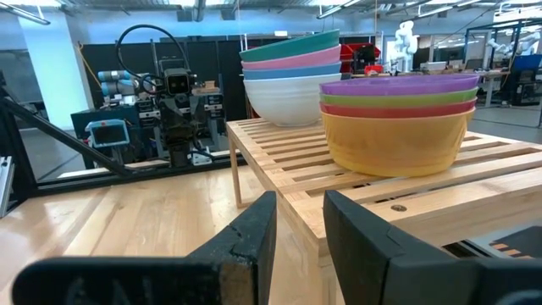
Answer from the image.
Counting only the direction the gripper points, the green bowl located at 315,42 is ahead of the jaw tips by twenty-eight centimetres.
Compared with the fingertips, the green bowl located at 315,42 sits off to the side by four centimetres right.
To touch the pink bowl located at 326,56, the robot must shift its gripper six centimetres right, five centimetres up and twenty-eight centimetres forward.
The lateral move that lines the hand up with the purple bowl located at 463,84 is twelve centimetres right.
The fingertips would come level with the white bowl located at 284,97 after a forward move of twenty-five centimetres.
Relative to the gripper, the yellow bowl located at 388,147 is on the right.
